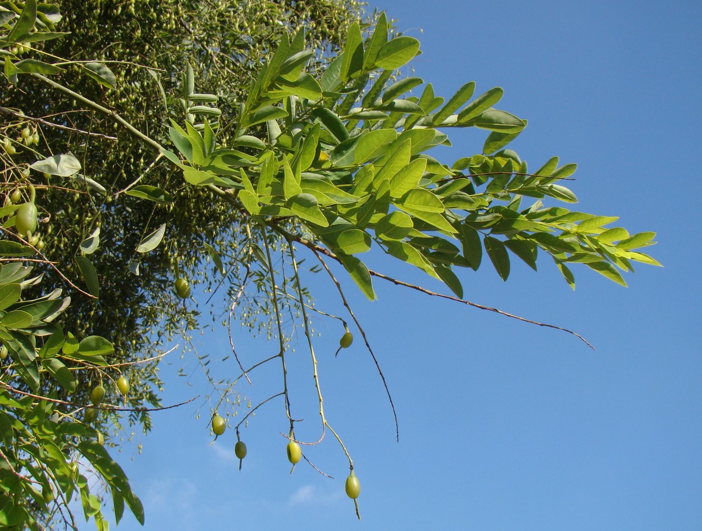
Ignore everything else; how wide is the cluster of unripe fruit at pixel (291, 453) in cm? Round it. 12cm, roughly.
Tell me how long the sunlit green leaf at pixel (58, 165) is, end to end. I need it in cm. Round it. Probably 4cm.
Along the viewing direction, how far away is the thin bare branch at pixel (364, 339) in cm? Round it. It's about 70cm away.
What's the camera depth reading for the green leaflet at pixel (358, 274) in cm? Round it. I'd say 62cm.
